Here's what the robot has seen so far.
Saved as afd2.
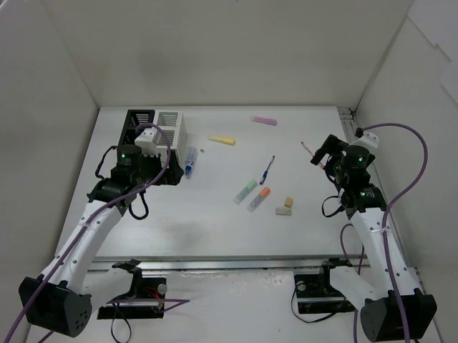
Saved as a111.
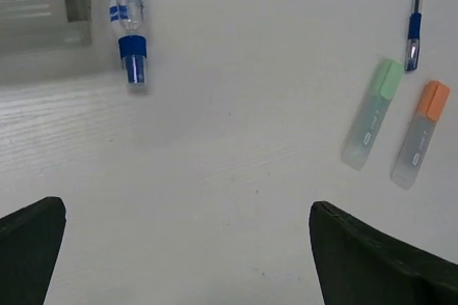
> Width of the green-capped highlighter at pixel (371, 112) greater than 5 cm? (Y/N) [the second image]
N.
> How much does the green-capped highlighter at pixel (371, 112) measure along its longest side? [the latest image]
~11.6 cm.
